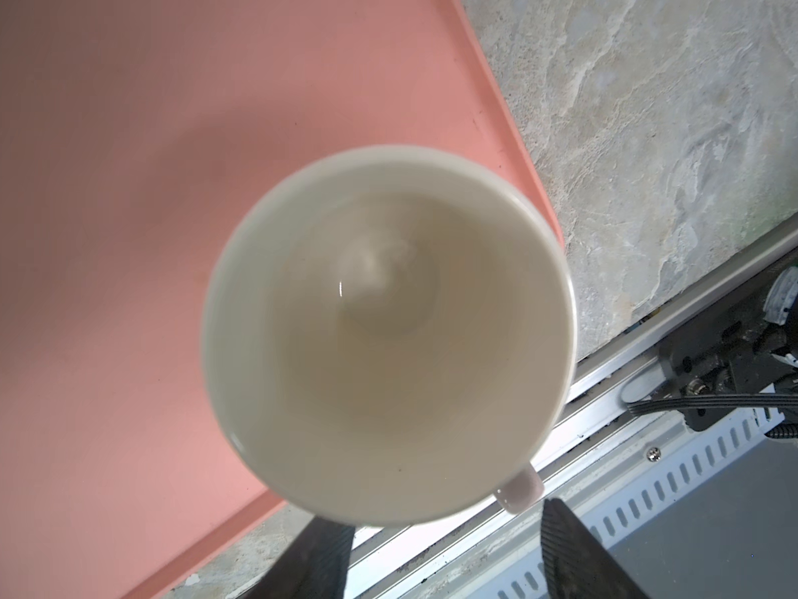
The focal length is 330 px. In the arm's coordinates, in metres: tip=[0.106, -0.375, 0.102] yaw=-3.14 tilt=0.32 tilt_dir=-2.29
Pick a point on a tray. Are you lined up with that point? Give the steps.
Tray: at (157, 109)
Where the gripper would land: (407, 373)
Offset right in the picture ≈ -0.101 m
Offset up in the picture ≈ 0.119 m
Picture right, in the arm's axes = (cos(yaw), sin(yaw)) = (cos(-3.14), sin(-3.14)) = (-1.000, -0.002)
Picture up, in the arm's axes = (-sin(yaw), cos(yaw)) = (0.002, -1.000)
Move = offset right · picture right + offset up · picture up = -0.101 · (-1.000, -0.002) + 0.119 · (0.002, -1.000) = (0.101, -0.119) m
New position = tip + move = (0.106, -0.375) + (0.101, -0.119) = (0.207, -0.494) m
Length of the move = √(0.101² + (-0.119)²) = 0.156 m
Lined up (within 0.02 m)? 0.156 ≥ 0.02, so no
